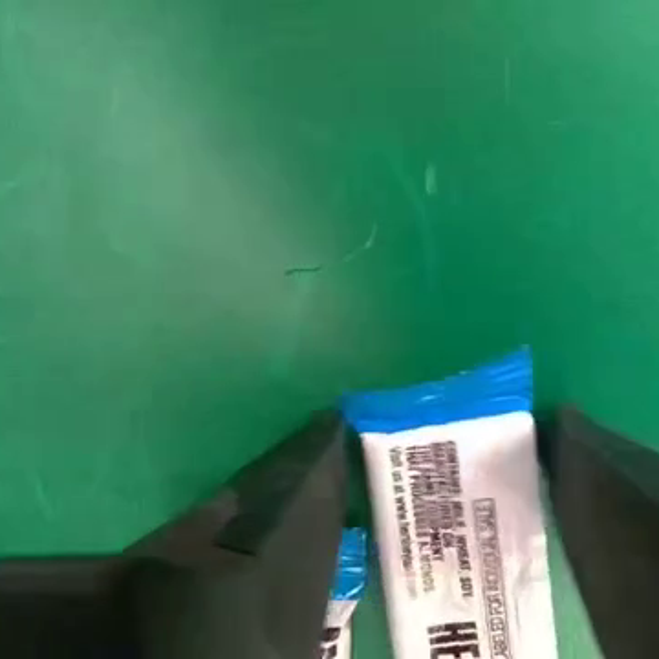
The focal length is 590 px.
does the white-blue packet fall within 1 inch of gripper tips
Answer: yes
